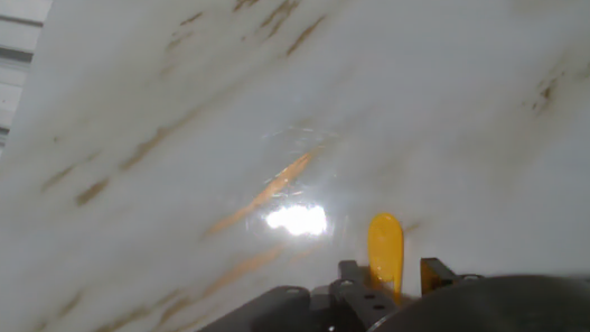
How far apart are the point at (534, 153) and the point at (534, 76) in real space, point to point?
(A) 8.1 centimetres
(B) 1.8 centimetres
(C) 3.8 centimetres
(C) 3.8 centimetres

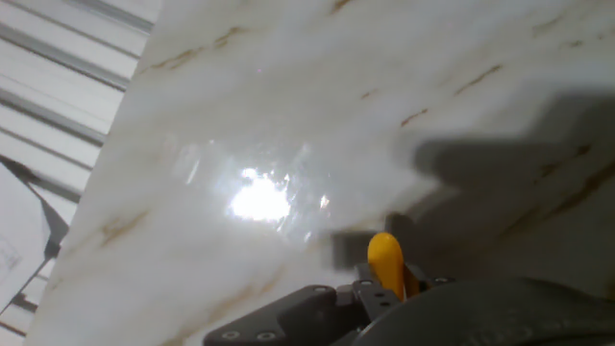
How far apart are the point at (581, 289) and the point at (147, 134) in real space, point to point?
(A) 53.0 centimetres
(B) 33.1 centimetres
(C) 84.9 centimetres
(B) 33.1 centimetres

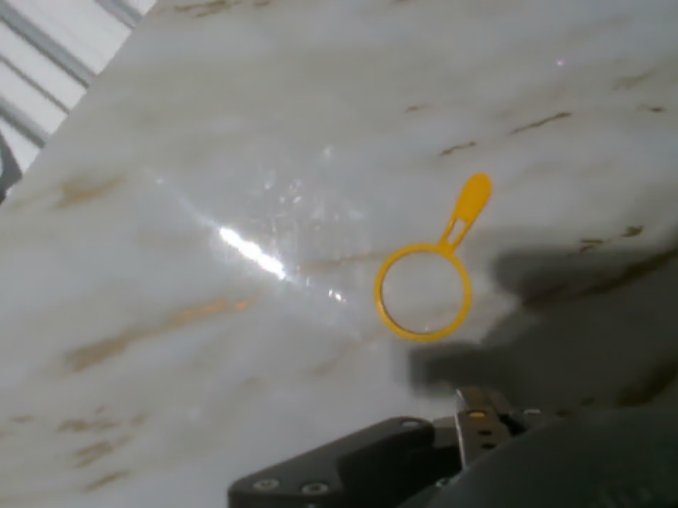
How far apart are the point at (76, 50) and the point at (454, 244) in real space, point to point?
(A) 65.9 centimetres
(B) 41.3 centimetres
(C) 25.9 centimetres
(C) 25.9 centimetres

